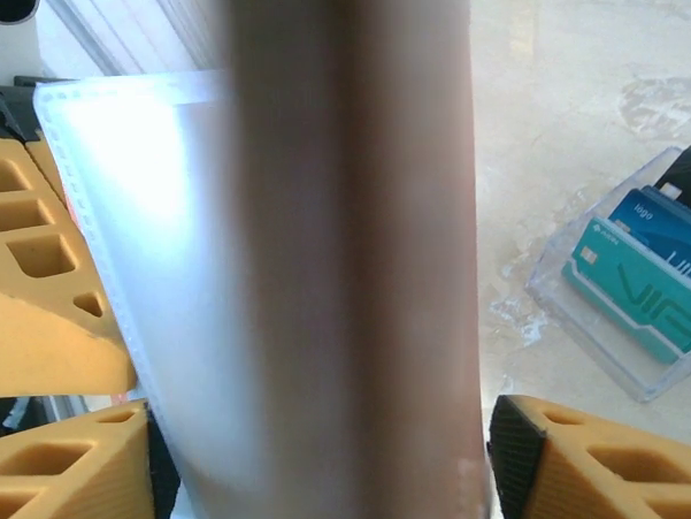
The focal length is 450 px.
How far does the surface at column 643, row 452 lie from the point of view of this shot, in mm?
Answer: 71 mm
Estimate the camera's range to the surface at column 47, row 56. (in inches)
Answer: 21.6 in
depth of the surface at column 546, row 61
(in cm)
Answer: 47.5 cm
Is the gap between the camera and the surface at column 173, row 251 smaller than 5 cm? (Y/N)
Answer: N
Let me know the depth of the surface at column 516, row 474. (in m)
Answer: 0.083 m
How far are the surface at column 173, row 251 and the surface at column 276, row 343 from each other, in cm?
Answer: 2.1 cm
